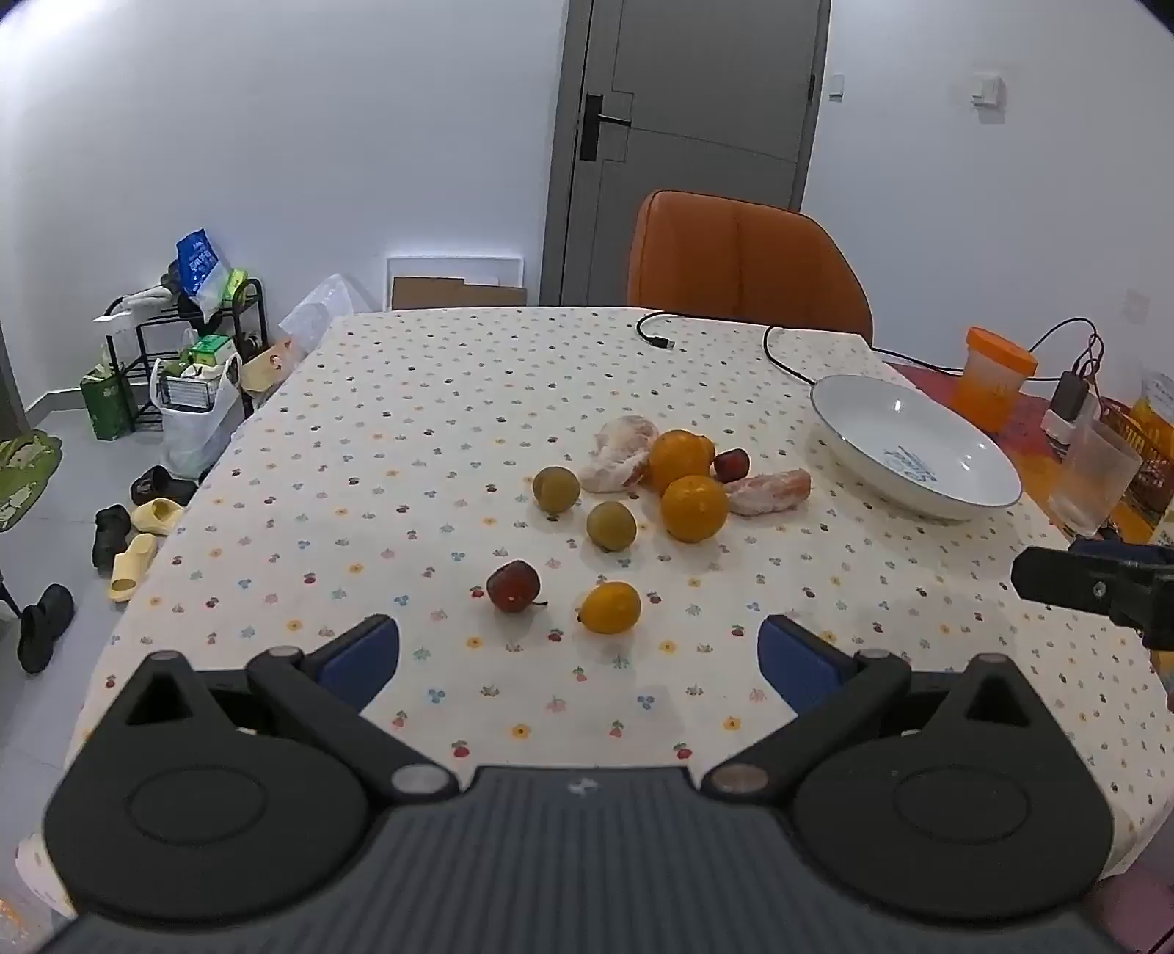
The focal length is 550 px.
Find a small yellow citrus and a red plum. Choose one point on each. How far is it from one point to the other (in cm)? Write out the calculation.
Small yellow citrus: at (610, 607), depth ~ 24.7 cm
Red plum: at (512, 585), depth ~ 24.8 cm
Offset across the image ~ 4.6 cm
Depth offset = 24.8 - 24.7 = 0.1 cm
Distance = sqrt(offset across the image**2 + depth offset**2) = sqrt(4.6**2 + 0.1**2) = 4.6 cm
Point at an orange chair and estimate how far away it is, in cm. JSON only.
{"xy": [745, 257], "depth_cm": 80.6}
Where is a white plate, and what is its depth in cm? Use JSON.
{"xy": [914, 446], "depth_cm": 44.6}
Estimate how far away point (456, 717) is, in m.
0.208
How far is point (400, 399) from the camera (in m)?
0.423
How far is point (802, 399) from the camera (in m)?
0.502
